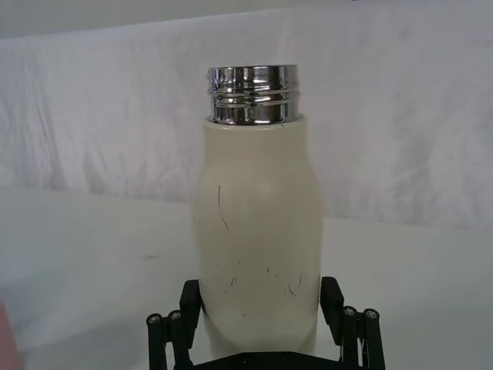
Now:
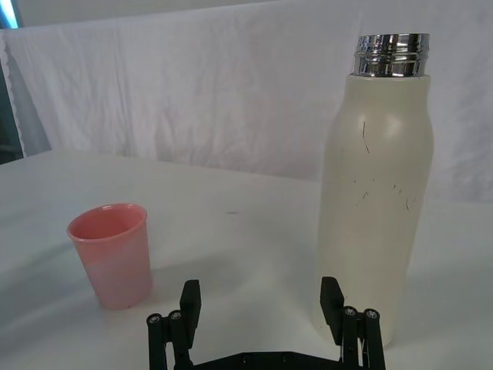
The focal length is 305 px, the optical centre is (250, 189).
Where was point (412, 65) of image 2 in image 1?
[278, 107]
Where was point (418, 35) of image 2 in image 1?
[279, 68]
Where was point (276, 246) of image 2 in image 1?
hidden
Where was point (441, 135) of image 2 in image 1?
[379, 154]
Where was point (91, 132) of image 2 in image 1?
[12, 162]
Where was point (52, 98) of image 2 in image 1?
out of view
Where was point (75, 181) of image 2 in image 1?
out of view
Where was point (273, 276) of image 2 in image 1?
hidden
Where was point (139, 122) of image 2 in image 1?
[65, 149]
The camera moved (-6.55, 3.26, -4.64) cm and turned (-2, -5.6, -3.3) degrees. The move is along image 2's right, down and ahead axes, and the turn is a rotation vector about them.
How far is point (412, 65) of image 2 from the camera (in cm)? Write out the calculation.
In image 1: (278, 107)
Lens distortion: small
Corrected for the turn = (278, 107) rotated by (2, 5.6, 3.3) degrees = (314, 97)
Shift in x = 314 - 412 = -98 px
Pixels from centre = 314 - 250 = 64 px
Depth = (focal length × move right - pixels from centre × move ahead) / shift = (305 × (-6.55) - 64 × (-4.64)) / (-98) = (-1997.75 - (-296.96)) / (-98) = -1700.79 / (-98) = 17.4 cm
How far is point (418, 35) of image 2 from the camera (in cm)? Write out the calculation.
In image 1: (279, 68)
Lens distortion: small
Corrected for the turn = (279, 68) rotated by (2, 5.6, 3.3) degrees = (318, 56)
Shift in x = 318 - 418 = -100 px
Pixels from centre = 318 - 250 = 68 px
Depth = (focal length × move right - pixels from centre × move ahead) / shift = (305 × (-6.55) - 68 × (-4.64)) / (-100) = (-1997.75 - (-315.52)) / (-100) = -1682.23 / (-100) = 16.8 cm
